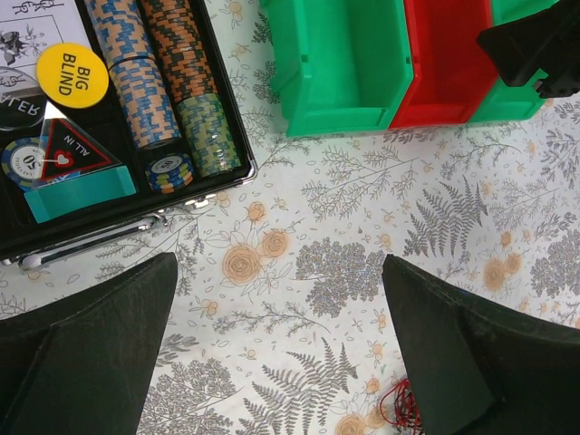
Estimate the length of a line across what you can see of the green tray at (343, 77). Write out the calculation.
Real size ≈ 13.1 cm
Edge pixels: (276, 68), (410, 59)
Size in the image = √((410 - 276)² + (68 - 59)²) = 134 px
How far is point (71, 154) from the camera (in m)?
0.29
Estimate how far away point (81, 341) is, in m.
0.08
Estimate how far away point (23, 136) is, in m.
0.28
